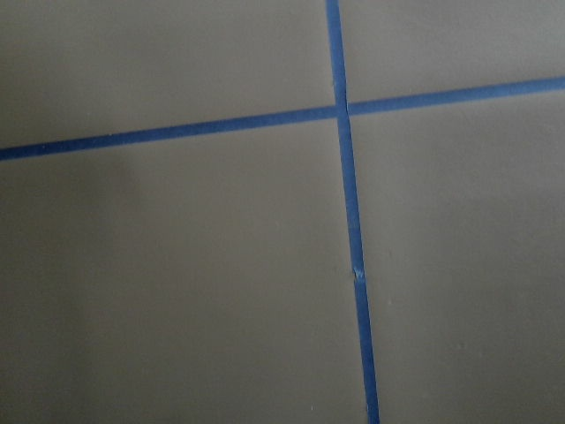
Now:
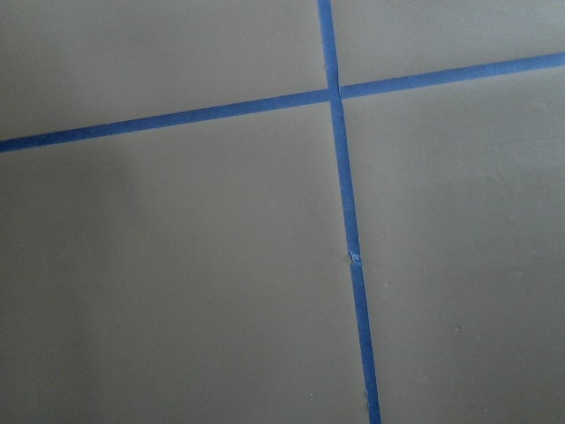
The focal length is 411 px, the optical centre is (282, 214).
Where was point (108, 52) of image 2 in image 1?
[110, 61]
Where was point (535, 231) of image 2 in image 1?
[539, 253]
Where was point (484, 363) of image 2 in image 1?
[483, 380]
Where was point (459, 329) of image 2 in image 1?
[460, 346]
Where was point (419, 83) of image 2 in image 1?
[429, 102]
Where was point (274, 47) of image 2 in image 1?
[282, 61]
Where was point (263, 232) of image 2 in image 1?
[267, 248]
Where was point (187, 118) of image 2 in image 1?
[192, 131]
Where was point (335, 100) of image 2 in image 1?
[342, 117]
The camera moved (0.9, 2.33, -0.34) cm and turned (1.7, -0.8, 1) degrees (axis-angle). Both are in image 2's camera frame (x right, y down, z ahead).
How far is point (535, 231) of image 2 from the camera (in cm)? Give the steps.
Match in image 1: (539, 253)
Lens distortion: small
Without the rotation = (539, 253) rotated by (-1.7, 0.8, -1) degrees = (549, 261)
Disparity in y = 261 − 231 = 30 px
Pixels from centre = 261 − 214 = 47 px
Depth = (focal length × move down − pixels from centre × move ahead) ÷ disparity = (411 × 2.33 − 47 × (-0.34)) ÷ 30 = (957.63 − (-15.98)) ÷ 30 = 973.61 ÷ 30 = 32.5 cm
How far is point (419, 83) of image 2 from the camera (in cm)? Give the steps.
Match in image 1: (429, 102)
Lens distortion: small
Without the rotation = (429, 102) rotated by (-1.7, 0.8, -1) degrees = (432, 112)
Disparity in y = 112 − 83 = 29 px
Pixels from centre = 112 − 214 = -102 px
Depth = (focal length × move down − pixels from centre × move ahead) ÷ disparity = (411 × 2.33 − (-102) × (-0.34)) ÷ 29 = (957.63 − 34.68) ÷ 29 = 922.95 ÷ 29 = 31.8 cm
